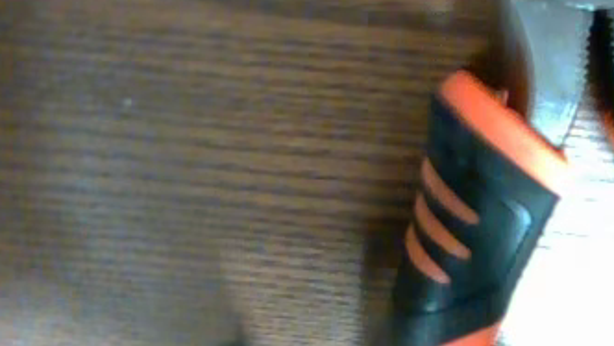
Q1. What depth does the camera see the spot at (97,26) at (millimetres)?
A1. 84 mm

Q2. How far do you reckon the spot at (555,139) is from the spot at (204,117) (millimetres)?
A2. 48 mm

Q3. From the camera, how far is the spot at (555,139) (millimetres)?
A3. 68 mm

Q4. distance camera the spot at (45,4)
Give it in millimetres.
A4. 83 mm

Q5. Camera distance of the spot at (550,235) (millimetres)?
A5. 86 mm

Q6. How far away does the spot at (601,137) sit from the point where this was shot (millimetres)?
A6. 80 mm

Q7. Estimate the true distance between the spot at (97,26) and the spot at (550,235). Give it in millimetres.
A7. 71 mm

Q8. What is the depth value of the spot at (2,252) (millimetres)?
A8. 99 mm

